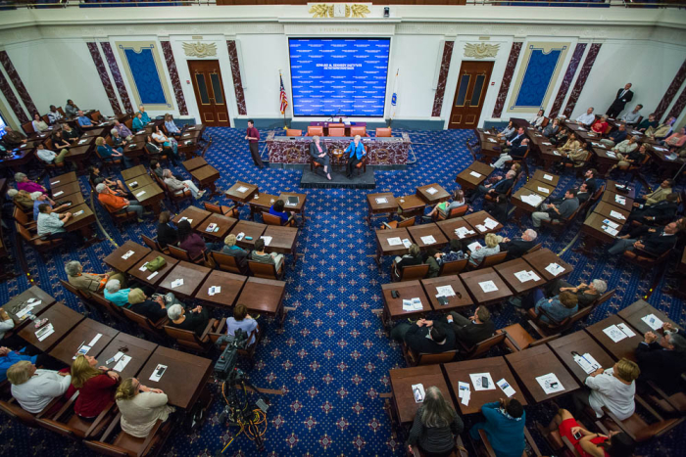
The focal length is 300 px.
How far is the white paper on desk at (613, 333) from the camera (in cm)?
439.5
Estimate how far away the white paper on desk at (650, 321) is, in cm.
452.0
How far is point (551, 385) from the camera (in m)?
3.812
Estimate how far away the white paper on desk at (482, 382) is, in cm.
382.8
